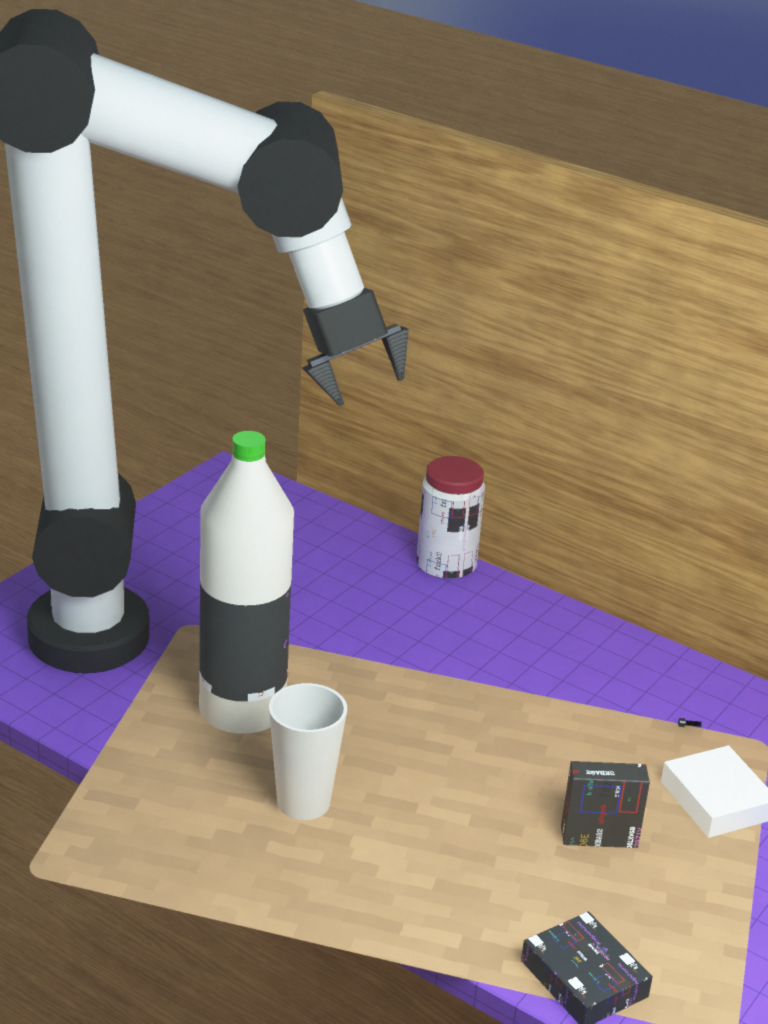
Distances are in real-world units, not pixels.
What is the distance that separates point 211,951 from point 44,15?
1507mm

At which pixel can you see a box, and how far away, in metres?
(717, 790), 1.682 metres

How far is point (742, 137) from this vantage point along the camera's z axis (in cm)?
581.0

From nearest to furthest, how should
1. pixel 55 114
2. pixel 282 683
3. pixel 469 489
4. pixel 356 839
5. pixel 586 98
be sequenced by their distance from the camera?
pixel 55 114 → pixel 356 839 → pixel 282 683 → pixel 469 489 → pixel 586 98

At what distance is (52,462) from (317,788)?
1.349ft

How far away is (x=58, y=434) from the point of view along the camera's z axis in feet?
5.576

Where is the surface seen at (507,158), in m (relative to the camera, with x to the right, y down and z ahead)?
(0.141, -0.403, 2.014)

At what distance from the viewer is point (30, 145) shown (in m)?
1.528

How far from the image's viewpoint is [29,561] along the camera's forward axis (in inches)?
135.52

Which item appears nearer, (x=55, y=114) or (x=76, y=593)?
(x=55, y=114)

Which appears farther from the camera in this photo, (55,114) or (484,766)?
(484,766)

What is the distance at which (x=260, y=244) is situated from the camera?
482.3 cm

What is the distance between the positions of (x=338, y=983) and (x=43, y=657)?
0.956 m

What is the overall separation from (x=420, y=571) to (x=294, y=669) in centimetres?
24.0

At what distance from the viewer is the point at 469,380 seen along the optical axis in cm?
217.7

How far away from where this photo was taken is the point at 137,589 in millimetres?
1955

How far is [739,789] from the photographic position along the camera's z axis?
1685 mm

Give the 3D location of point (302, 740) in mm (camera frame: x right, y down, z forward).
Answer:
(-73, 205, 1588)
